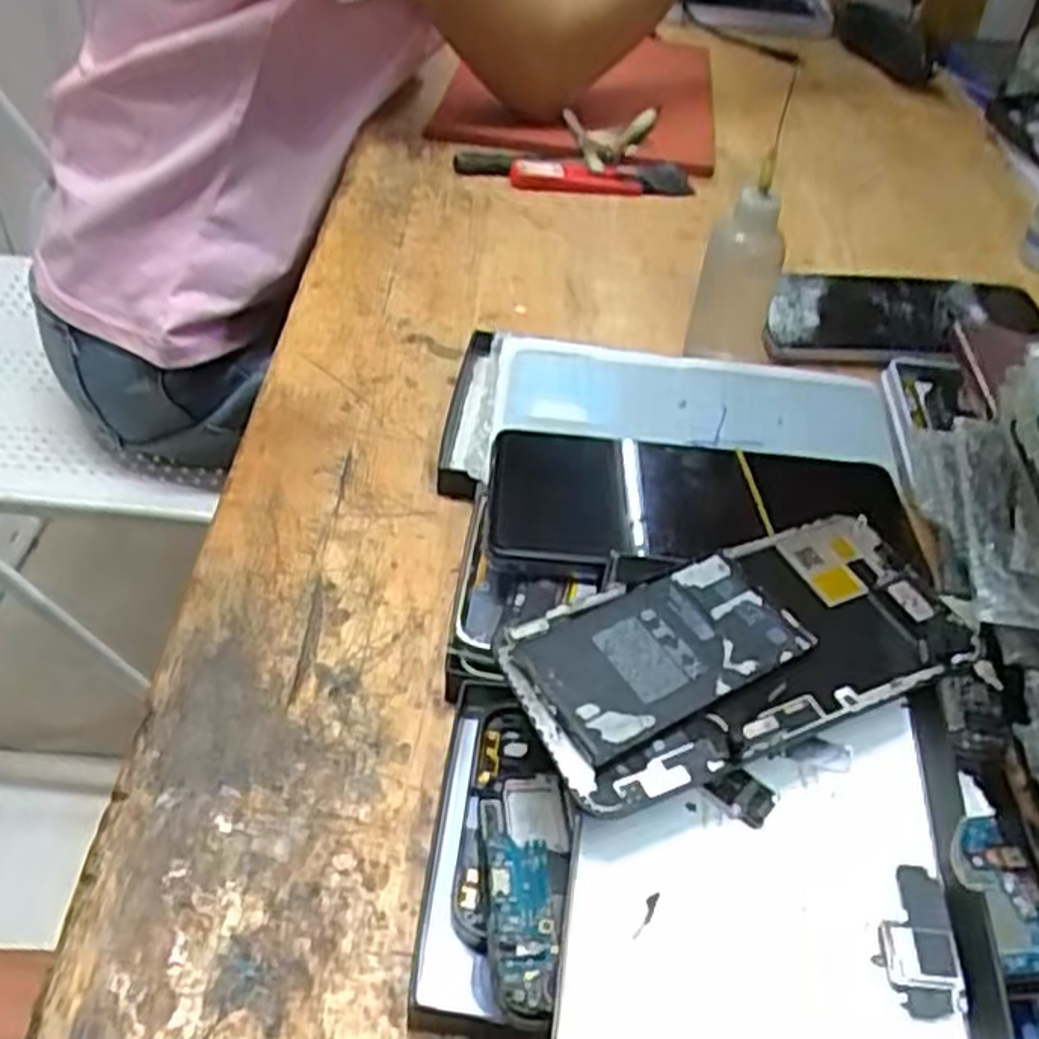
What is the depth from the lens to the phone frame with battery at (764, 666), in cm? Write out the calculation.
Edges: (537, 730), (923, 584)
Real span across the line of sight ~ 12.4 cm
Span in the image = sqrt((923 - 537)**2 + (730 - 584)**2) = 413 px
Focal length ~ 960 px
Distance from the camera = focal length * real span / span in the image = 960 * 12.4 / 413 = 28.8 cm
